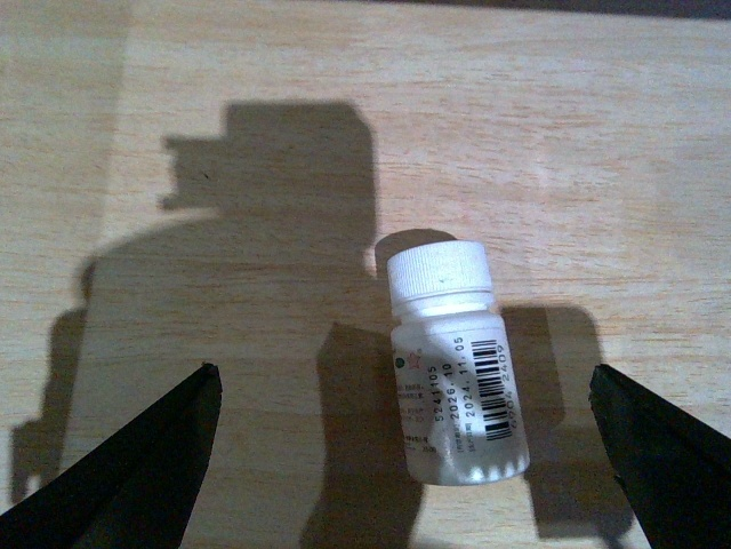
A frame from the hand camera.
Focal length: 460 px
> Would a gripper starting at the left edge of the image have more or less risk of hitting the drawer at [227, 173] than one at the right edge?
More.
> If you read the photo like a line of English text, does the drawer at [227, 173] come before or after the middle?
Before.
